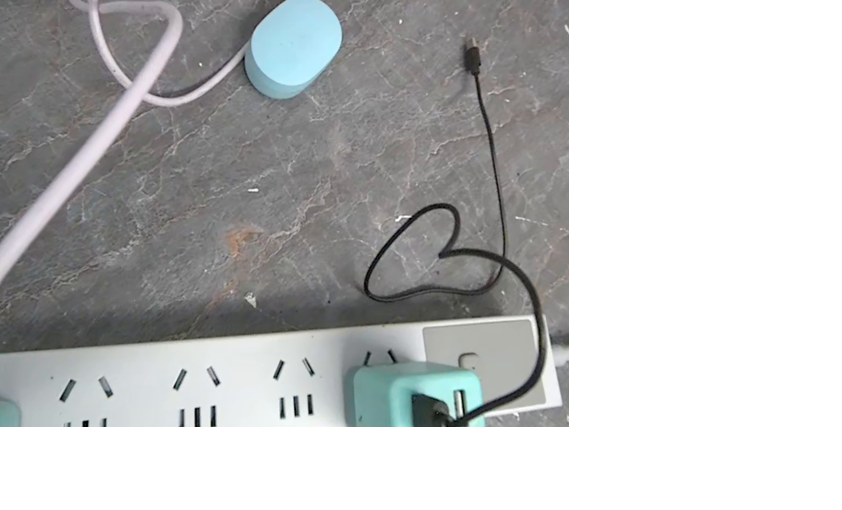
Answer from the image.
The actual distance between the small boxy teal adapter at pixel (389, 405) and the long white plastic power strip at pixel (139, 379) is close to 4 inches.
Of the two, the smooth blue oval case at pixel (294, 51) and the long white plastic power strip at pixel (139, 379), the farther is the smooth blue oval case.
